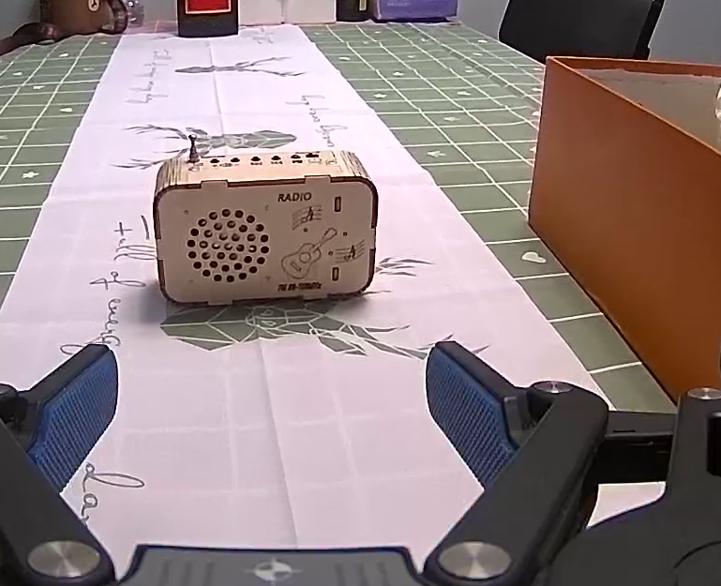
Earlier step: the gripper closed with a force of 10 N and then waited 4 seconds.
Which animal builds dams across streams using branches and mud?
The beaver
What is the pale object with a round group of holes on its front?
It is a small wooden radio.
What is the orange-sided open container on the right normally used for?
Holding or storing things
Can you tell me whether the small wooden radio at (x=264, y=230) or the spot at pixel (x=698, y=103) is closer to the camera?
The small wooden radio at (x=264, y=230)
Checking: how far is the spot at pixel (x=127, y=175) from my camera right now, in centimeters?
Approx. 52.4 cm
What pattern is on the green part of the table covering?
White grid lines with small hearts
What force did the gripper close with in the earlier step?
10 N
How far does the spot at pixel (x=551, y=304) lie from the point of view of this shot, in centimeters?
Approx. 38.9 cm
